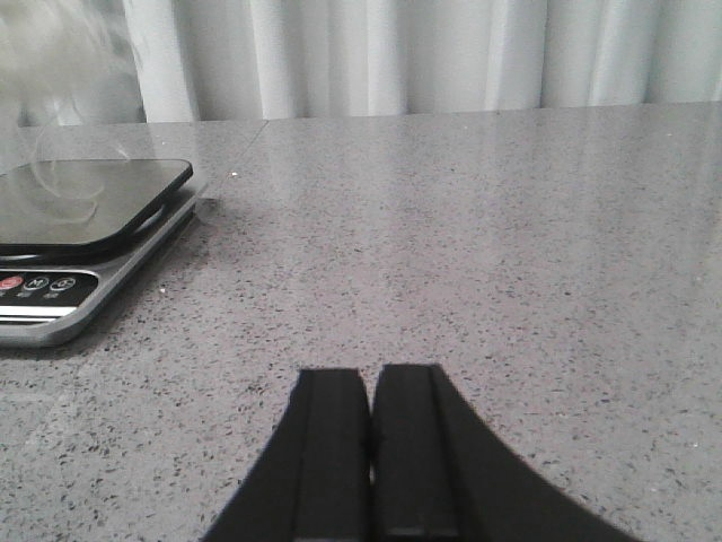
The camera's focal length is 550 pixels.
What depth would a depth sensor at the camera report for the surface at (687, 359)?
248 millimeters
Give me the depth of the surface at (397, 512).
72 millimeters
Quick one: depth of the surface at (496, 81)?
668 millimeters
